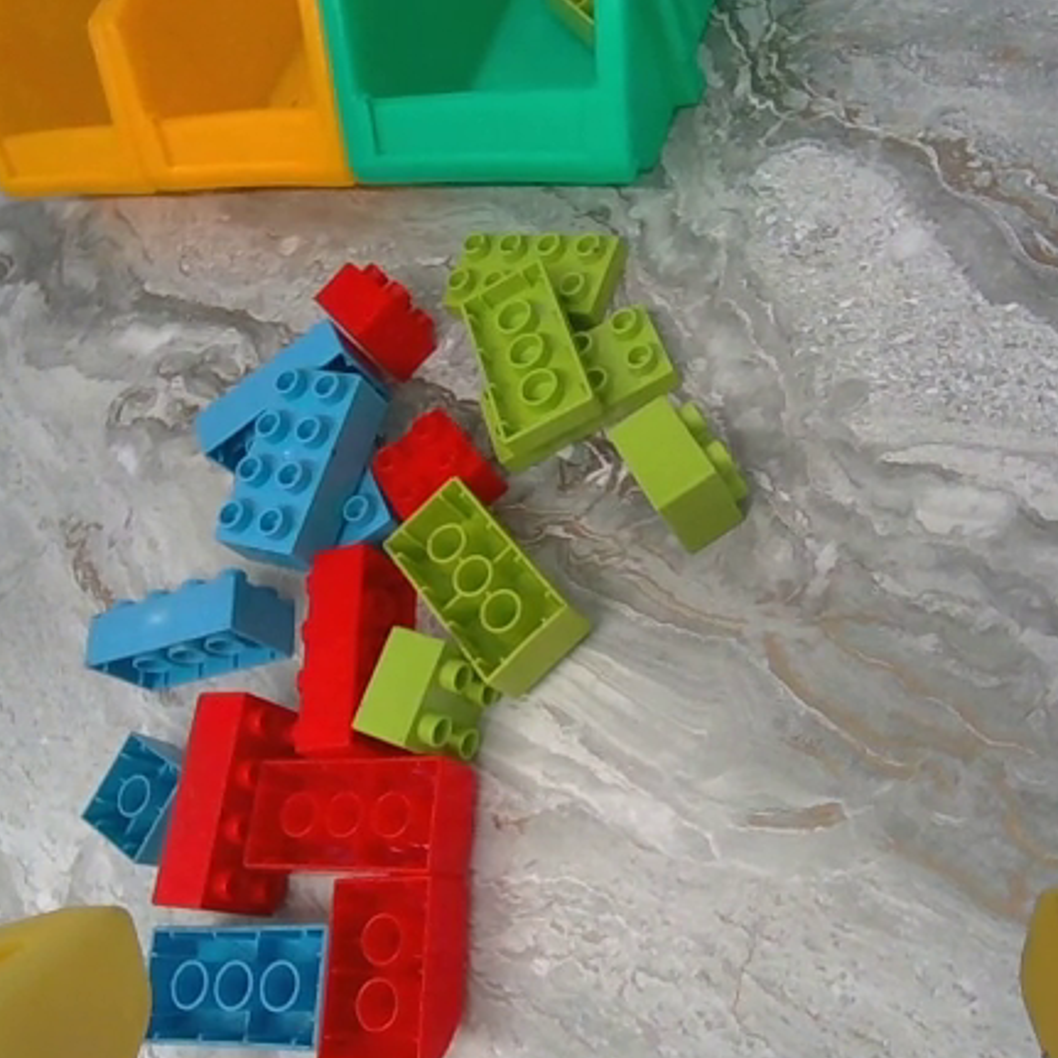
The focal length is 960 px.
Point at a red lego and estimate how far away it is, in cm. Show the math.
Position in the image: (398, 929)
Endpoints: (326, 970), (464, 977)
Apparent size = √((464 - 326)² + (977 - 970)²) = 138 px
Real size ≈ 3.7 cm
Depth = focal length · real size / apparent size = 960 · 3.7 / 138 = 25.7 cm
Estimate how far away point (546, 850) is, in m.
0.267
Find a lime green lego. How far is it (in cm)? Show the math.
Position in the image: (506, 617)
Endpoints: (444, 625), (524, 553)
Apparent size = √((524 - 444)² + (625 - 553)²) = 108 px
Real size ≈ 3.3 cm
Depth = focal length · real size / apparent size = 960 · 3.3 / 108 = 29.3 cm
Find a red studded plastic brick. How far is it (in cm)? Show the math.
Position in the image: (239, 732)
Endpoints: (216, 908), (258, 699)
Apparent size = √((258 - 216)² + (908 - 699)²) = 213 px
Real size ≈ 6.1 cm
Depth = focal length · real size / apparent size = 960 · 6.1 / 213 = 27.5 cm
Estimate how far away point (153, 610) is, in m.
0.321
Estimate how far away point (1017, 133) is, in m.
0.291
